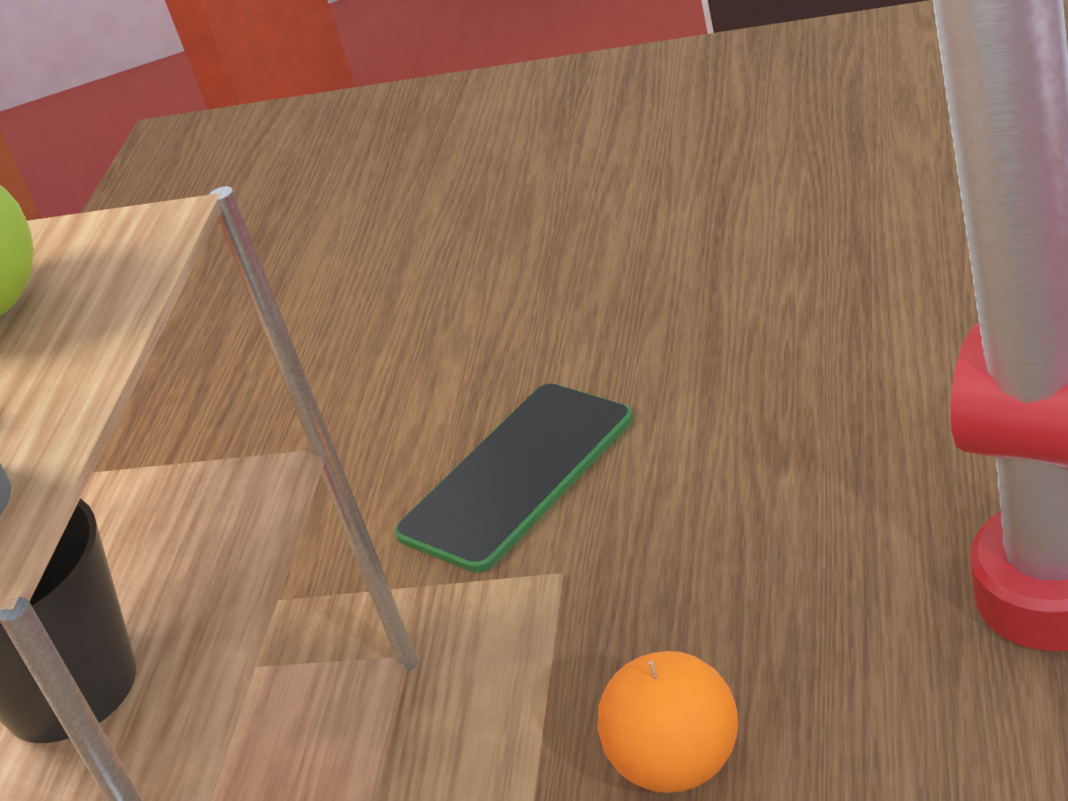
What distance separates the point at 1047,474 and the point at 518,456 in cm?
35.3

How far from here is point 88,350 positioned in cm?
67.4

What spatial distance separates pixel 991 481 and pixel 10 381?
530 millimetres

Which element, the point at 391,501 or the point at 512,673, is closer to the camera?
the point at 512,673

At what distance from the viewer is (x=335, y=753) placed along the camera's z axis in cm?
88.3

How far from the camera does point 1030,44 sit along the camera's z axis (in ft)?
2.09

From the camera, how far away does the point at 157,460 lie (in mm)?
1139

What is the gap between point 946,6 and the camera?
0.64 m

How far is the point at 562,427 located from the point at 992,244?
1.293ft

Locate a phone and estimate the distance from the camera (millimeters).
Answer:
(513, 477), 1025 millimeters

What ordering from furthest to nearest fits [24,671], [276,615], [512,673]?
[276,615], [512,673], [24,671]

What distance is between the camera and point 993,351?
0.75 m

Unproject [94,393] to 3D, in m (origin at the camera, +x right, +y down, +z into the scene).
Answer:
(-0.165, -0.003, 0.648)

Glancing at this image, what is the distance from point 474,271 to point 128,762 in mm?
594

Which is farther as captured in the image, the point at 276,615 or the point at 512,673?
the point at 276,615

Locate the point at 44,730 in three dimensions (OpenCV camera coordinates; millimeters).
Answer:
(-203, 137, 714)

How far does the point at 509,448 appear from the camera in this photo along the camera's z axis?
1.05 metres

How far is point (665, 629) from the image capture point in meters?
0.91
